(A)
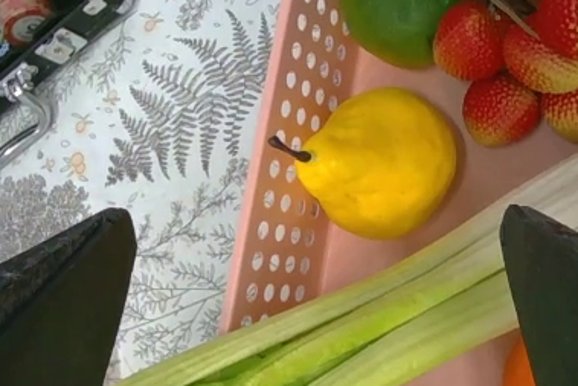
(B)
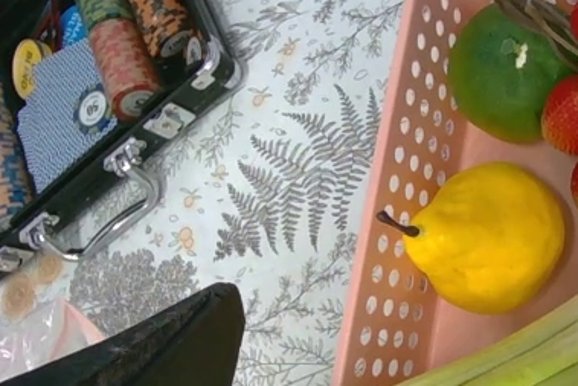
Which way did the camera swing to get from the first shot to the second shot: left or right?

left

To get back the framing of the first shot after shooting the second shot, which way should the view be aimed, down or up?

down

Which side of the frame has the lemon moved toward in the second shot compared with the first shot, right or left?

right

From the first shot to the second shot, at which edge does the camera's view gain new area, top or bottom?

top

